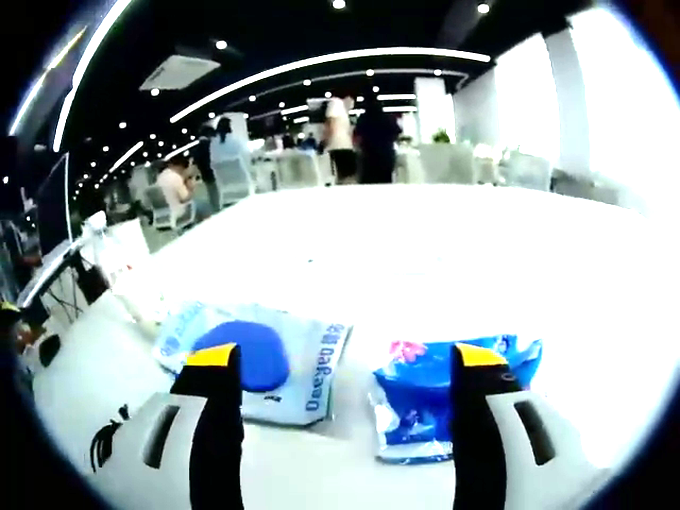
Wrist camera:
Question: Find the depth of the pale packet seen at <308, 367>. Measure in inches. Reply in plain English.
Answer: The z-distance from the camera to the pale packet seen at <308, 367> is 6.5 inches.

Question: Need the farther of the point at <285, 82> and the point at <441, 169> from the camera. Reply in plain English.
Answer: Out of the point at <285, 82> and the point at <441, 169>, the one further from the camera is the point at <285, 82>.

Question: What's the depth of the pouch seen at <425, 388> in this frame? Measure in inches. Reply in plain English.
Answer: The z-distance from the camera to the pouch seen at <425, 388> is 4.5 inches.

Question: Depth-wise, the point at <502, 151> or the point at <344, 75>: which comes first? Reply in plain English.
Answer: Out of the point at <502, 151> and the point at <344, 75>, closest to the camera is the point at <502, 151>.

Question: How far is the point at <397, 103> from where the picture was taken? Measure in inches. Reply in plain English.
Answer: The range from the camera to the point at <397, 103> is 184.2 inches.

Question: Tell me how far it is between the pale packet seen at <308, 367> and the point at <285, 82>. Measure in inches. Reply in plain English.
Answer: The point at <285, 82> lies at a distance from the pale packet seen at <308, 367> of about 216.8 inches.

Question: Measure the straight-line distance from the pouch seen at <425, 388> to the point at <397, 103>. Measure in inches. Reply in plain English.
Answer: The Euclidean distance from the pouch seen at <425, 388> to the point at <397, 103> measures 238.7 inches.

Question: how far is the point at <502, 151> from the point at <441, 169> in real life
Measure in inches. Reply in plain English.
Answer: A string stretched from the point at <441, 169> to the point at <502, 151> would measure 55.1 inches.

